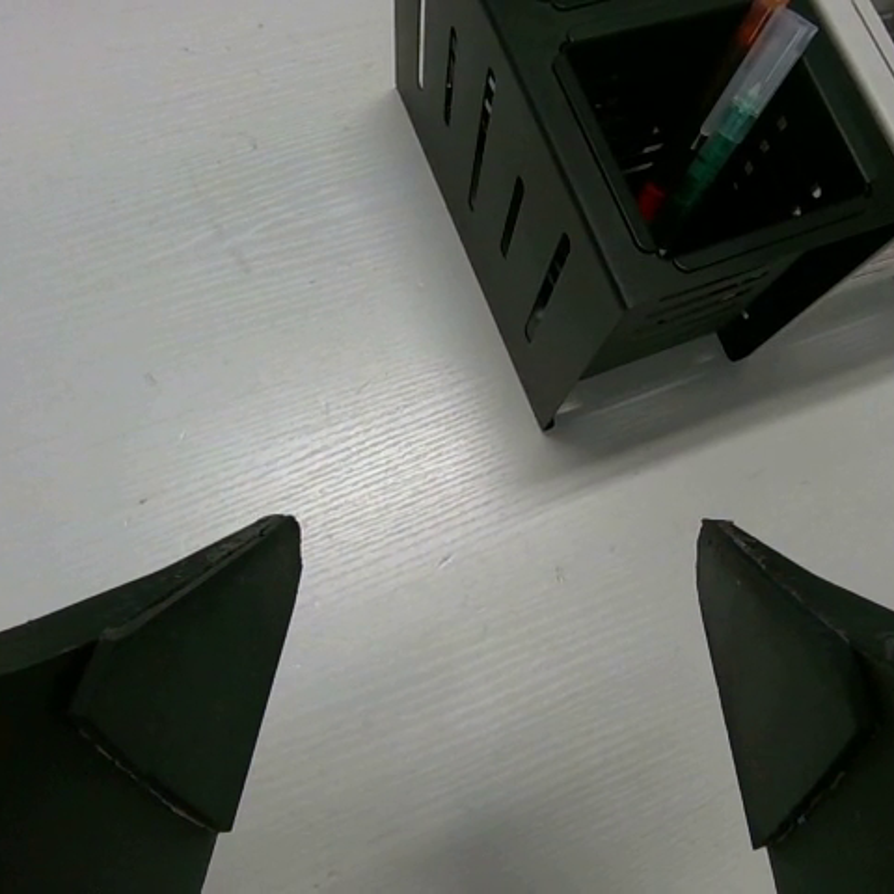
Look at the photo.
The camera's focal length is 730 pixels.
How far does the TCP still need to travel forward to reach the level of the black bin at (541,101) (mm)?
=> 140 millimetres.
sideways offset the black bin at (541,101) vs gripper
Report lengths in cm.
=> Right 1.0 centimetres.
